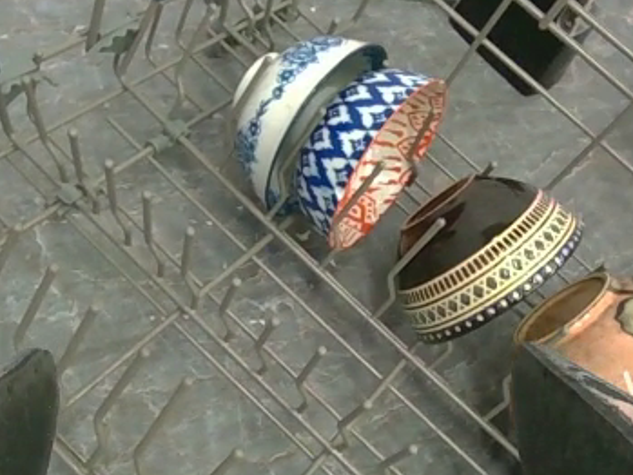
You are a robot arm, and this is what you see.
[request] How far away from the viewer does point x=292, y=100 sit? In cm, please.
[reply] 42.5
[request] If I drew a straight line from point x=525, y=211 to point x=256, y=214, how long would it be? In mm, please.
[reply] 161
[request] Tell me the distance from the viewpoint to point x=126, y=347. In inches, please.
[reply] 17.2
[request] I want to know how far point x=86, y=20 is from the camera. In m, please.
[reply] 0.560
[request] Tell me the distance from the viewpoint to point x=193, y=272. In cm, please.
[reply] 48.1
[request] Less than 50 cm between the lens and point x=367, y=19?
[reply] no
